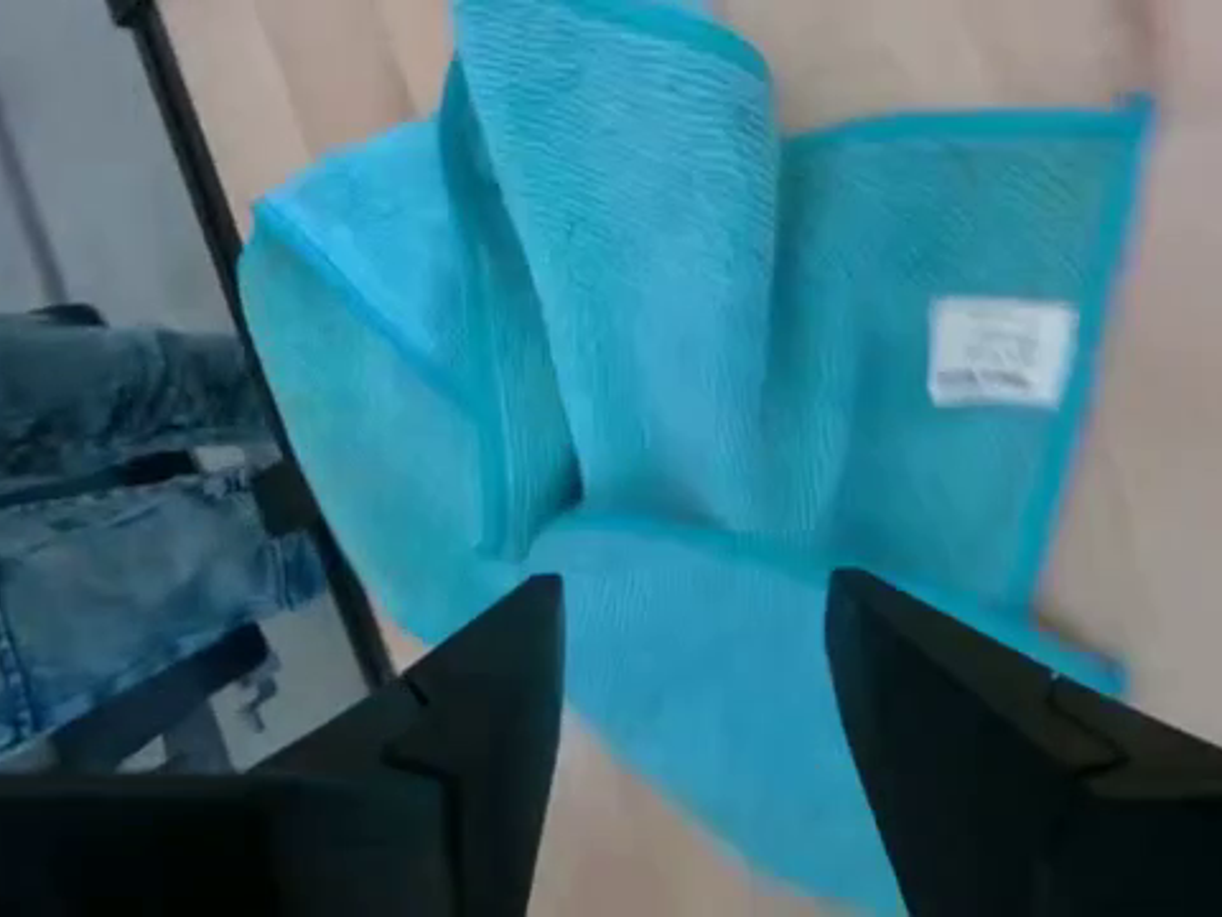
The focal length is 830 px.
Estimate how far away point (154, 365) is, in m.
0.828
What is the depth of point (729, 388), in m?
0.172
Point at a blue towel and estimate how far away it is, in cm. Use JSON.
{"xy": [675, 345], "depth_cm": 17.8}
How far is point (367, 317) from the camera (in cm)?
24.7
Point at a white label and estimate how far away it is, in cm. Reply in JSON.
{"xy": [1004, 340], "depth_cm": 17.4}
